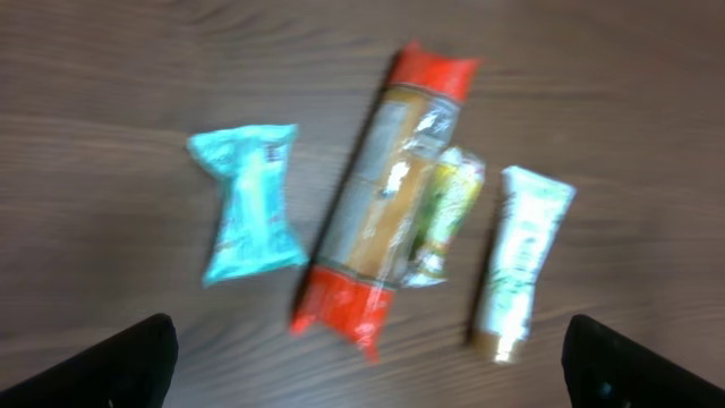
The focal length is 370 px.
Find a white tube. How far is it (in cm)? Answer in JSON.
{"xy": [539, 196], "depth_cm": 40.8}
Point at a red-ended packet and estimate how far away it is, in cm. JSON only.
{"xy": [354, 279], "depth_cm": 31.0}
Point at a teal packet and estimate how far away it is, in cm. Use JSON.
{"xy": [242, 153], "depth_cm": 29.9}
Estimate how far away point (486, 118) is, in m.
0.422
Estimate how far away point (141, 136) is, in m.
0.303
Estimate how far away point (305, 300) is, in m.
0.322
